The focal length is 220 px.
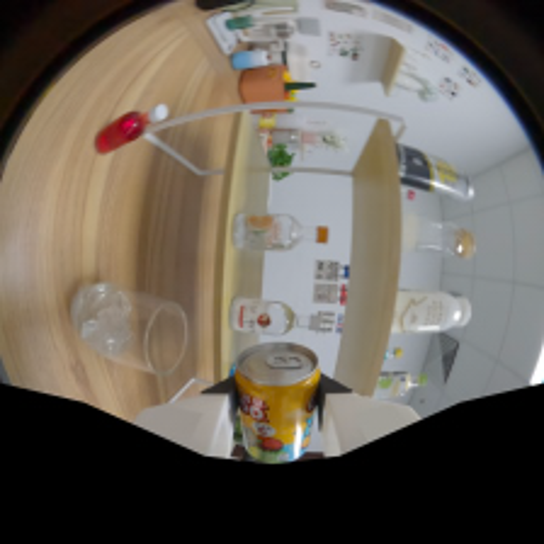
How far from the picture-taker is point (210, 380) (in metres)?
0.551

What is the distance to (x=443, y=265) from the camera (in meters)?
1.767

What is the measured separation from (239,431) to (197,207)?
0.429 metres

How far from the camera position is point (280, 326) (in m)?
0.217

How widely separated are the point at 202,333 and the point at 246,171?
414mm

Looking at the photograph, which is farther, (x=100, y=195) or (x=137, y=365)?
(x=100, y=195)

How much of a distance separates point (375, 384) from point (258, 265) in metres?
0.255

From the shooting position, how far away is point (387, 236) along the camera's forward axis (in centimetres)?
19.1

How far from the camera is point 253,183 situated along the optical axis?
277mm

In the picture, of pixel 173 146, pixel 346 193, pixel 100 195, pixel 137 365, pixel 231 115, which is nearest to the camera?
pixel 137 365

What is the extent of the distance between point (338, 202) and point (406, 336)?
5.212 ft

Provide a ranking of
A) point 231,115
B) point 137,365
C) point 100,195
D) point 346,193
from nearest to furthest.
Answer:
point 137,365
point 100,195
point 231,115
point 346,193

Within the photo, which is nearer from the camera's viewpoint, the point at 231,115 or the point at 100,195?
the point at 100,195

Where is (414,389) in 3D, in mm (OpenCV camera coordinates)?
(1774, 1456, 1887)

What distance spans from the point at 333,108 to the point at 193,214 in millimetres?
342

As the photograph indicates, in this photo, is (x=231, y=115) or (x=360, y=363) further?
(x=231, y=115)

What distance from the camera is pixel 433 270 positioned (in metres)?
1.803

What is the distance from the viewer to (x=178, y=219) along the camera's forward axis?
36.4cm

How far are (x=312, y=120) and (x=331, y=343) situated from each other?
1.972 metres

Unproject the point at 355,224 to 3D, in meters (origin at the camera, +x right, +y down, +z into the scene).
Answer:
(0.141, -0.083, 0.333)

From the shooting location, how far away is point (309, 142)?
1.247 metres

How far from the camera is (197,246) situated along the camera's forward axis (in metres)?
0.451

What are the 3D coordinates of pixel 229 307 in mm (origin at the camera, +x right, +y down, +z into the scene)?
(-46, 36, 223)
